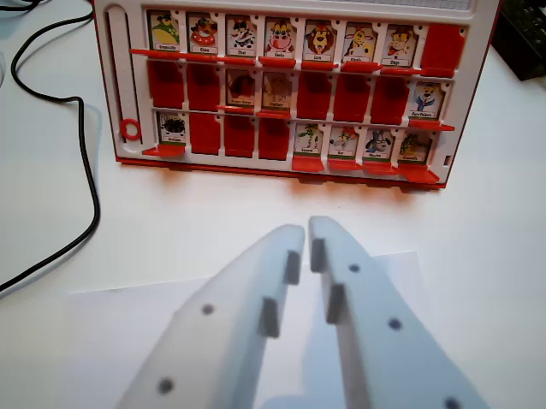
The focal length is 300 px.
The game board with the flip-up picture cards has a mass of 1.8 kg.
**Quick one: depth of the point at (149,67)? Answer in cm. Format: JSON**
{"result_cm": 24.5}

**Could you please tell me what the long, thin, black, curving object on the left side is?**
A black cable

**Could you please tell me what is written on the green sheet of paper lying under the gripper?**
The sheet of paper under the gripper is white rather than green, and no writing is visible on it.

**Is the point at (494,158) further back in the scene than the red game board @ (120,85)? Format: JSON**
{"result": true}

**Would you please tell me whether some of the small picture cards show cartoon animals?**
Yes, they do.

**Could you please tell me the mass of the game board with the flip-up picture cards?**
The game board has a mass of 1.8 kg.

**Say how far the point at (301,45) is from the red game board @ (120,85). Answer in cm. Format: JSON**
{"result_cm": 15.7}

